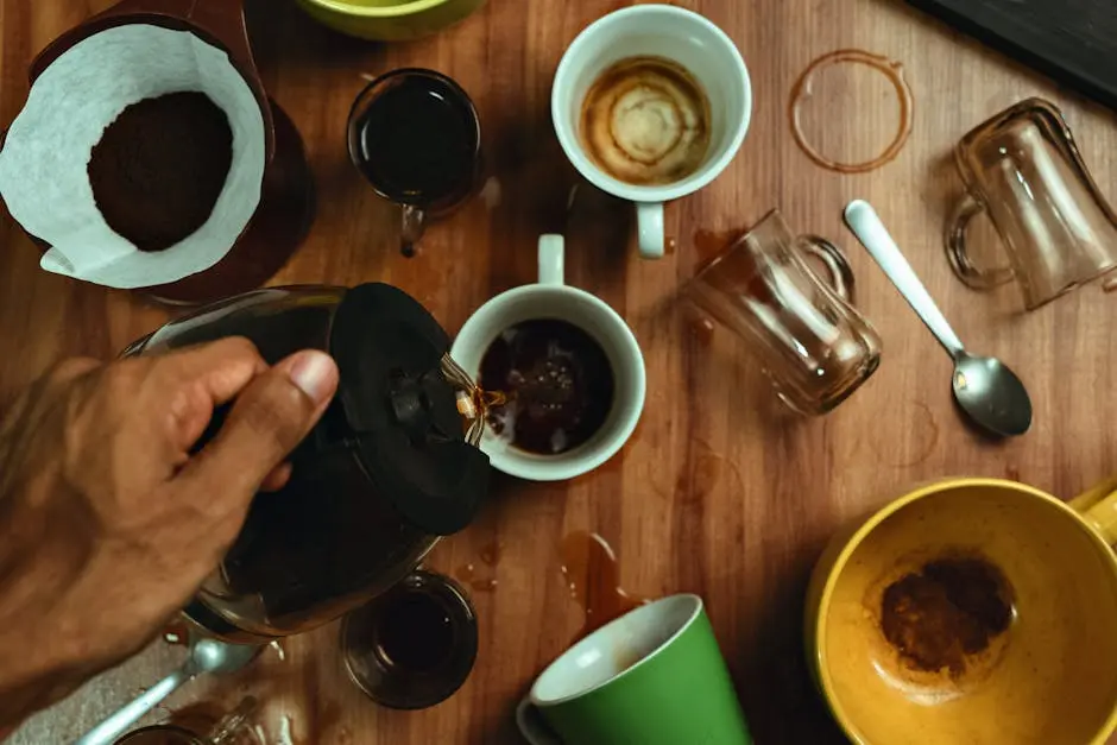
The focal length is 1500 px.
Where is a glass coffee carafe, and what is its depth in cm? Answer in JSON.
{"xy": [346, 459], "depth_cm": 54.4}
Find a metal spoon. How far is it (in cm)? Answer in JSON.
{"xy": [971, 371], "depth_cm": 69.0}
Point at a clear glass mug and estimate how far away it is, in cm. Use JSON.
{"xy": [792, 315], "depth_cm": 70.8}
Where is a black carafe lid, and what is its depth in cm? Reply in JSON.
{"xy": [405, 409], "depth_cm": 54.4}
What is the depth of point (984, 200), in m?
0.696
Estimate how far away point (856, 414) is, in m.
0.694
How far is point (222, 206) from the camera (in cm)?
65.3
